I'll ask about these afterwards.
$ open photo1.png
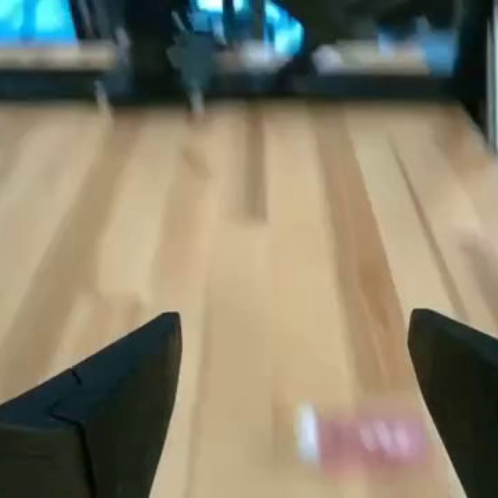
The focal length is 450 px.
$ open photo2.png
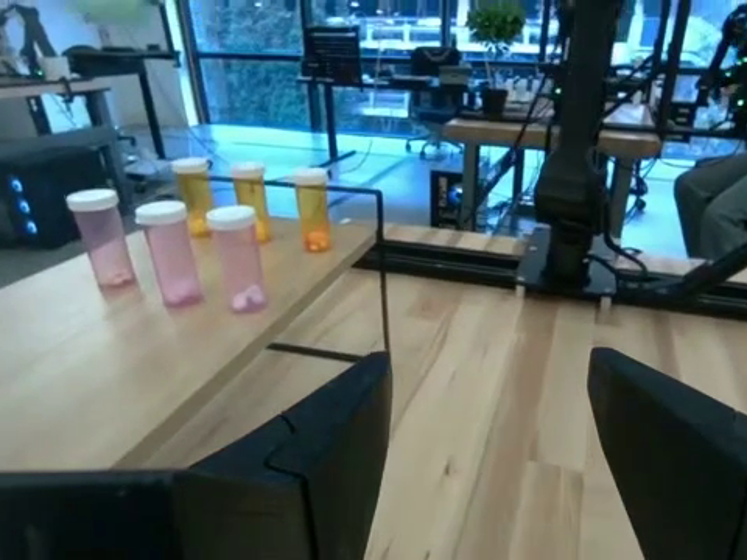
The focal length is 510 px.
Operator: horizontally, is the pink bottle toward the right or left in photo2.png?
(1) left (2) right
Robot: (1)
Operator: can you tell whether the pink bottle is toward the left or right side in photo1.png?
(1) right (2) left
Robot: (1)
